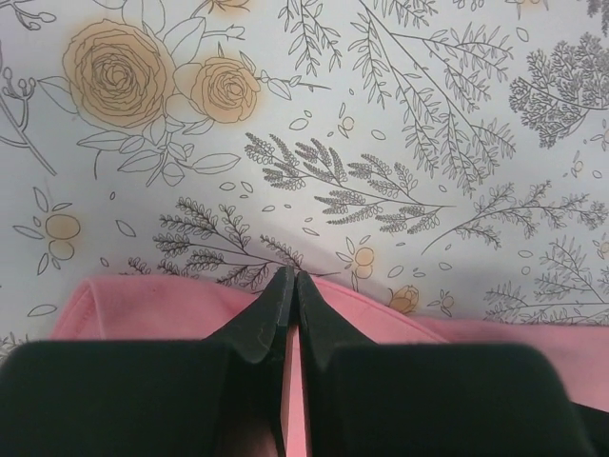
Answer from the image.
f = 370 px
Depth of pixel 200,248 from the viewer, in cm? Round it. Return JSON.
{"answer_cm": 17}
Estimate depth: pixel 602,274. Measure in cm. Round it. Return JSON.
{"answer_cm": 24}
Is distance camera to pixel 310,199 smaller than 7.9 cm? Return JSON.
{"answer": false}
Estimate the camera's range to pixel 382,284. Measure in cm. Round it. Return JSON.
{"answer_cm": 20}
